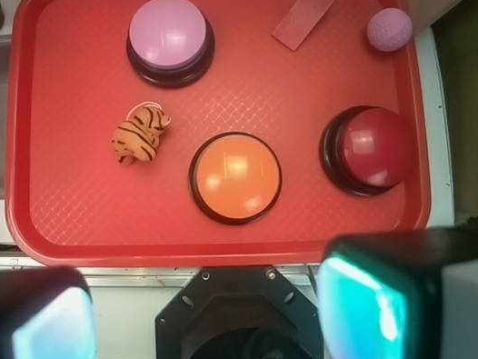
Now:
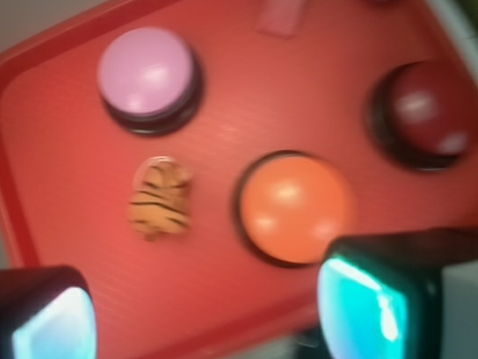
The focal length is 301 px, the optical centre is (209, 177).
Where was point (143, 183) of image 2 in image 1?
[133, 116]
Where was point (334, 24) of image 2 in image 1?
[331, 54]
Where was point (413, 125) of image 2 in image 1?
[354, 154]
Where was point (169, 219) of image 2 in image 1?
[143, 149]
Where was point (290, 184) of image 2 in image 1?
[241, 160]
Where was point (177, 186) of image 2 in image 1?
[158, 128]
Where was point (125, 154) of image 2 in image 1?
[129, 91]
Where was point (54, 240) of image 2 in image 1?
[47, 136]
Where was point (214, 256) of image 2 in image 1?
[166, 194]
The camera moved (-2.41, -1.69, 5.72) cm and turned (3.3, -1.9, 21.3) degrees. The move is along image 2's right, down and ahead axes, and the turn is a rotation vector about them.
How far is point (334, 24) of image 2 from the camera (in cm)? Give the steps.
Same point in image 1: (331, 54)
Lens distortion: too large to triangulate
Depth ~ 25.5 cm
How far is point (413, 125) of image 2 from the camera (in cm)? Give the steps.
Same point in image 1: (354, 154)
Lens distortion: too large to triangulate
Depth ~ 21.4 cm
